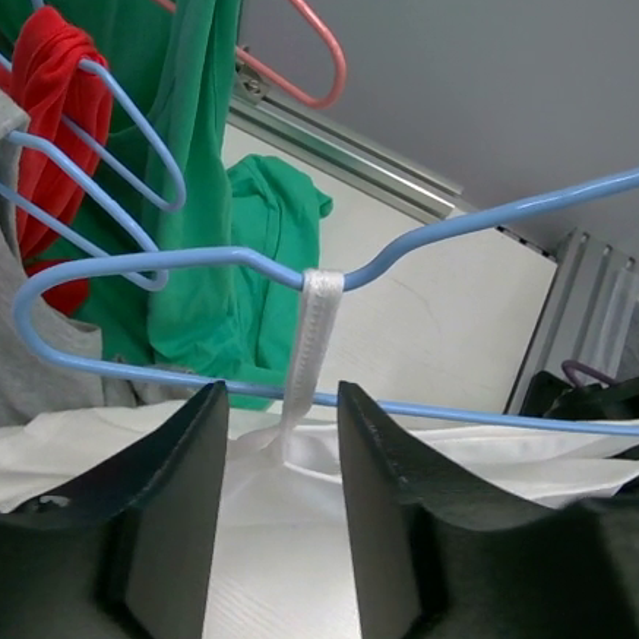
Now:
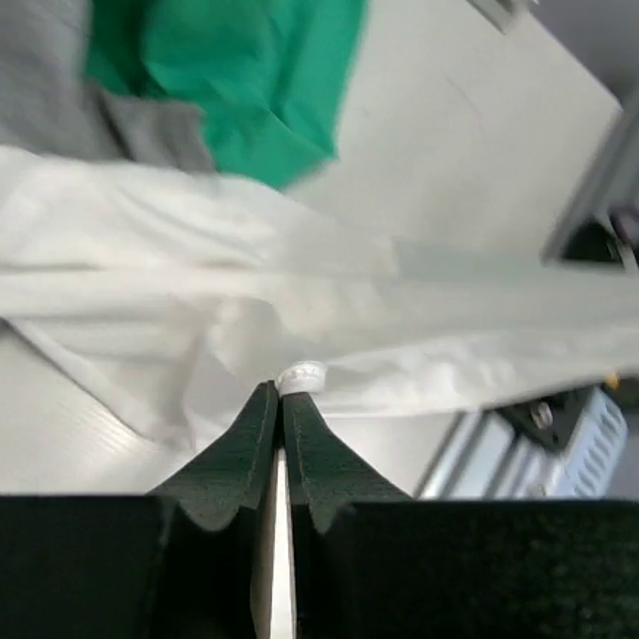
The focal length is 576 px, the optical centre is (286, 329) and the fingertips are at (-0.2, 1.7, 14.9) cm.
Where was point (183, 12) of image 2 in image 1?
[166, 314]
